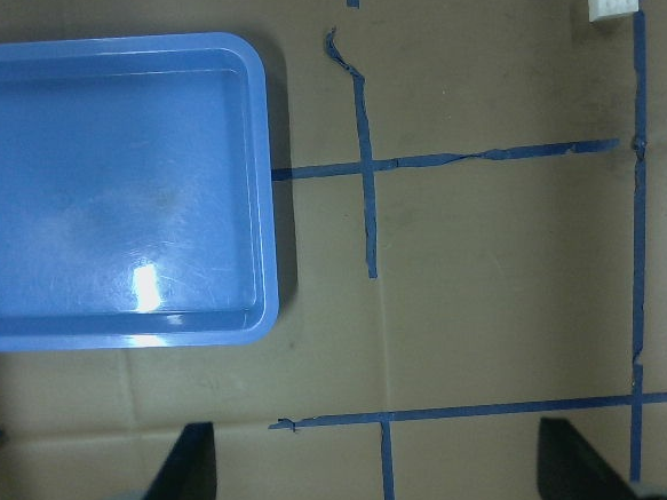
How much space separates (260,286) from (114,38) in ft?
0.783

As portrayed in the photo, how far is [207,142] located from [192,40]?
86 millimetres

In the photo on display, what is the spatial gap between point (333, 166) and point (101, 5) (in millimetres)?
243

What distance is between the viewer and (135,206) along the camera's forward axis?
0.483 meters

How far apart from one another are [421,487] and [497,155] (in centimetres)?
32.8

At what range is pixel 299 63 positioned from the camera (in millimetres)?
456

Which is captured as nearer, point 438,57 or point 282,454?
point 438,57

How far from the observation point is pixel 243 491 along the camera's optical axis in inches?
21.04

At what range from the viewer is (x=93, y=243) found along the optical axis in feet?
1.611

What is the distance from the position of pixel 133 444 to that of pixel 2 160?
0.970 ft

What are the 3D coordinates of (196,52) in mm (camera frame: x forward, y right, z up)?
(431, -112, 162)

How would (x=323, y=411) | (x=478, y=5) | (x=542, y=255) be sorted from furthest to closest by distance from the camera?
(x=323, y=411) → (x=542, y=255) → (x=478, y=5)

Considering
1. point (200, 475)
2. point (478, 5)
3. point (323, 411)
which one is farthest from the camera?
point (323, 411)

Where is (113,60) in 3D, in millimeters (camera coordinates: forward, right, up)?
(441, -183, 158)

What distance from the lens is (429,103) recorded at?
0.459m

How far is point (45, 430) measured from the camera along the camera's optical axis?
1.738 feet

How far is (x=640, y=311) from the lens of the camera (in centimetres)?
48.8

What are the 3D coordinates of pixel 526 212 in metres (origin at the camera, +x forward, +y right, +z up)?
(0.474, 0.172, 0.034)

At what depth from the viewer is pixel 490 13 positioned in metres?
0.444

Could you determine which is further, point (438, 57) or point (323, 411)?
point (323, 411)

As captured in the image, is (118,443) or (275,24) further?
(118,443)

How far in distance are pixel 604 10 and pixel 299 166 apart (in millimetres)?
279

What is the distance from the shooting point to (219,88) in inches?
18.19
